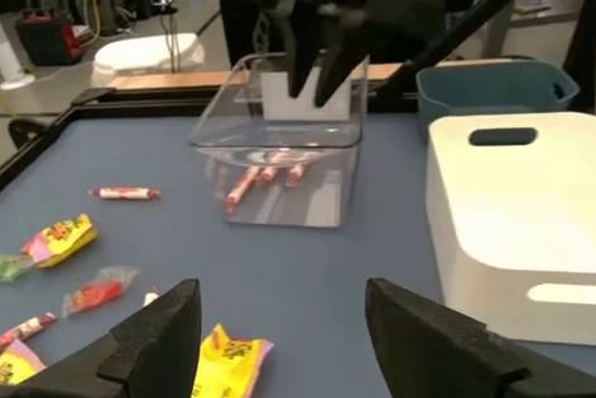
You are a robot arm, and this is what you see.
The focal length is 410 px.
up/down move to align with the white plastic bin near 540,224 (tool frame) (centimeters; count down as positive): 6.3
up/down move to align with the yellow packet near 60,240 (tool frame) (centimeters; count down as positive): 9.8
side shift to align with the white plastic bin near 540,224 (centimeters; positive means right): 25.5
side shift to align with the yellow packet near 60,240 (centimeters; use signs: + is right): -20.5
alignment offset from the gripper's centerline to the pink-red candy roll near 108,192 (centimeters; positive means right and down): (-17.9, 7.0)
